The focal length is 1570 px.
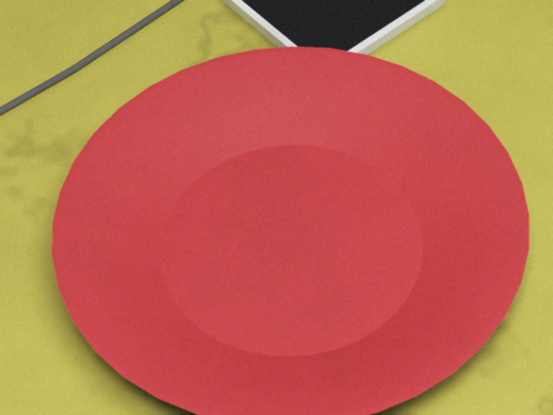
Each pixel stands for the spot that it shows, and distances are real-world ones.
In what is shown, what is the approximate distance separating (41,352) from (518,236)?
17.0 centimetres

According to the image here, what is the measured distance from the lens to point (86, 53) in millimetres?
632

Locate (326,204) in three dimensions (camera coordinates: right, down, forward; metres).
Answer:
(0.018, -0.001, 0.574)

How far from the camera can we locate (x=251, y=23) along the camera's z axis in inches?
25.00

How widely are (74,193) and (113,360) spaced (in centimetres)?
7.4

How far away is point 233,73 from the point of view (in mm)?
598

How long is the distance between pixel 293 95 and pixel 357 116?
0.03 m

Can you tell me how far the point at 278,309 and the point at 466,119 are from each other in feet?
0.33

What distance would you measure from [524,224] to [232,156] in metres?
0.11

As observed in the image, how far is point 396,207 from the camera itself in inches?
22.50

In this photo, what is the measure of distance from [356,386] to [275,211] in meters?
0.09

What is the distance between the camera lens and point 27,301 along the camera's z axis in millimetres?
558

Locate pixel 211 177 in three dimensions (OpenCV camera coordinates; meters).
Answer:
(-0.024, -0.011, 0.584)

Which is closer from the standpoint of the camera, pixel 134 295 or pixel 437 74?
pixel 134 295

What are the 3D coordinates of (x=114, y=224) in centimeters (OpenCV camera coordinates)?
(-5.8, 0.6, 56.3)

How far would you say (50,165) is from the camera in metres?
0.60

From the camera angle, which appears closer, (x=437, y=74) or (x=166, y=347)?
(x=166, y=347)

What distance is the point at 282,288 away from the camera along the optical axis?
1.810ft

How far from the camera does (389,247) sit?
1.839 ft

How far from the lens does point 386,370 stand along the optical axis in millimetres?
518

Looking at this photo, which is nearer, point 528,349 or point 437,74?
point 528,349
